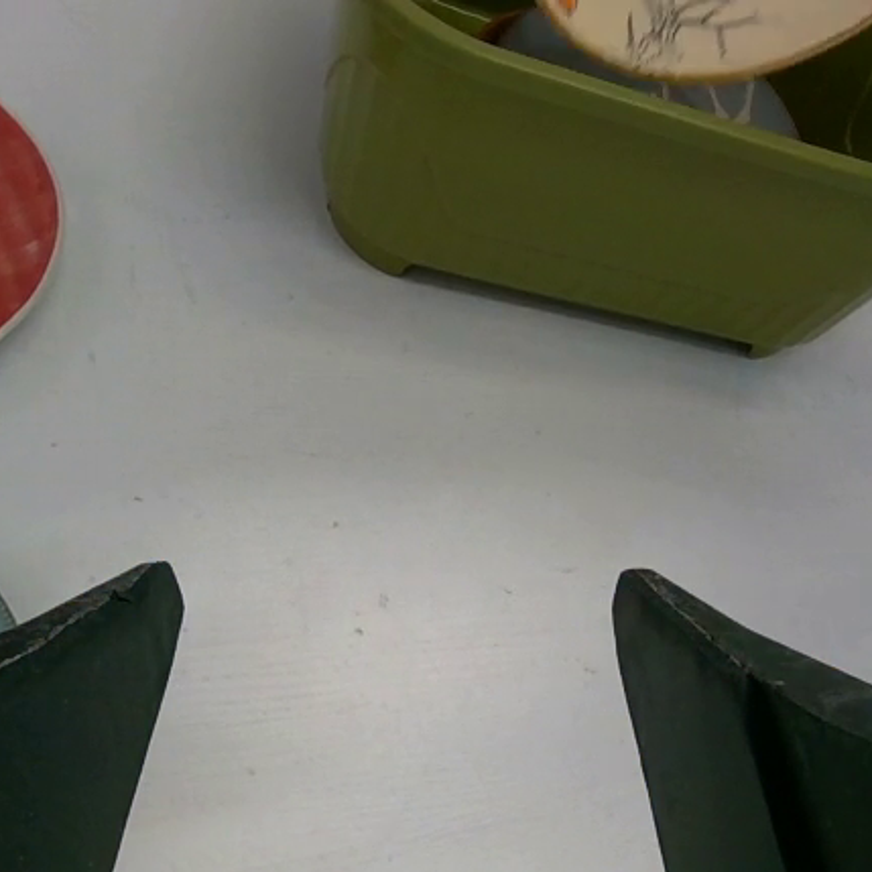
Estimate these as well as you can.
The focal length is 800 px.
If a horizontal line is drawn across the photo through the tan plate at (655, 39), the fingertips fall below it.
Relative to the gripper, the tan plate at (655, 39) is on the right.
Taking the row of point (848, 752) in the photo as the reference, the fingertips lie above it.
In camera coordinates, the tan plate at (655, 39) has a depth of 14.3 inches.
